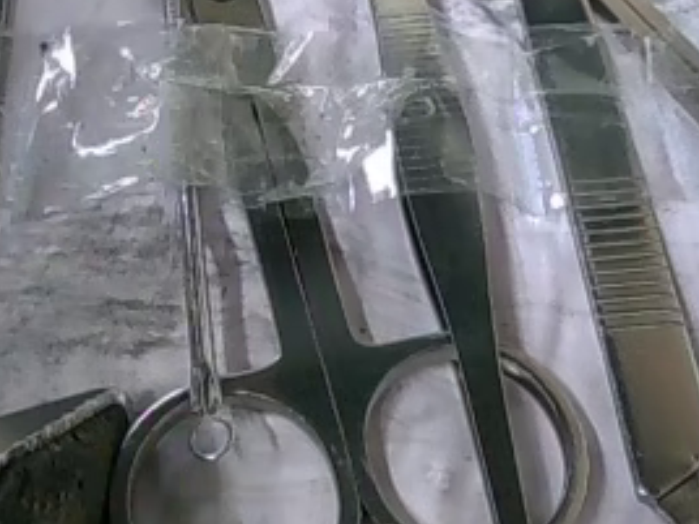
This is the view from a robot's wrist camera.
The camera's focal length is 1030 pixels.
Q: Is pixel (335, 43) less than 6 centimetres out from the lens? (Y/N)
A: N
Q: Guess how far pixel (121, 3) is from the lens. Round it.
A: The z-distance from the camera to pixel (121, 3) is 14 centimetres.
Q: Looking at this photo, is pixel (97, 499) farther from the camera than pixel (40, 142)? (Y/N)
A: N
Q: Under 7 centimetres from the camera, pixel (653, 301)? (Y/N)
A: N
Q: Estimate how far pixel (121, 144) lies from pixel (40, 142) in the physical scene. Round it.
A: Between pixel (40, 142) and pixel (121, 144), the distance is 1 centimetre.
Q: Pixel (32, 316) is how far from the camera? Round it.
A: Pixel (32, 316) has a depth from the camera of 11 centimetres.
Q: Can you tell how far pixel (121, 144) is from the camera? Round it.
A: The depth of pixel (121, 144) is 12 centimetres.
